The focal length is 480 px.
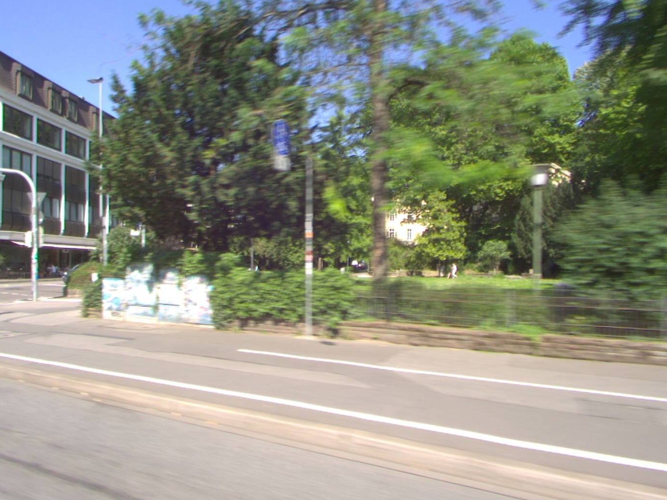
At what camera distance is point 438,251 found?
6098 cm

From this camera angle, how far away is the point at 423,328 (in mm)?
8563

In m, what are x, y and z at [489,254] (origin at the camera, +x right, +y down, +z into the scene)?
(18.82, 0.53, 60.70)

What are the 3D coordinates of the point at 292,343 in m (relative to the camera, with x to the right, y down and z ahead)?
(-0.75, 1.61, 8.52)

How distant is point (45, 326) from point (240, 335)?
510cm

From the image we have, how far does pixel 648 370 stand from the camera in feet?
22.8

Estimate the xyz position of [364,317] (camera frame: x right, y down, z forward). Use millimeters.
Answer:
(575, 1247, 9234)

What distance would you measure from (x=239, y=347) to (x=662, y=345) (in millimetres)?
6270

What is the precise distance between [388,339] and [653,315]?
3941mm

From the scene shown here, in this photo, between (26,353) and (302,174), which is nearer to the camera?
(26,353)

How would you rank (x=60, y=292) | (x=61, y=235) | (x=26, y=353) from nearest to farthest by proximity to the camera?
1. (x=26, y=353)
2. (x=60, y=292)
3. (x=61, y=235)

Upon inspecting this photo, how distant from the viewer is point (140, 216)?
11644 mm

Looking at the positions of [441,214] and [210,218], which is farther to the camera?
[441,214]

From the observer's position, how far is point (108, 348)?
25.9 feet

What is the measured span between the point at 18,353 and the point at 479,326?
7624mm

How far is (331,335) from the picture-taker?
9.31m

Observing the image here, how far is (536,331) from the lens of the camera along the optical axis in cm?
787

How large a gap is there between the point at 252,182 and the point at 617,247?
643 cm

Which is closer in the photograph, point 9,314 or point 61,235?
point 9,314

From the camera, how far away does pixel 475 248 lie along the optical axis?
7305cm

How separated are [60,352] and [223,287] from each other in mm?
3718

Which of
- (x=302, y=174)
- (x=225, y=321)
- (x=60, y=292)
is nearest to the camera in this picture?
(x=302, y=174)

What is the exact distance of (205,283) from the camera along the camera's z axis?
1069 cm
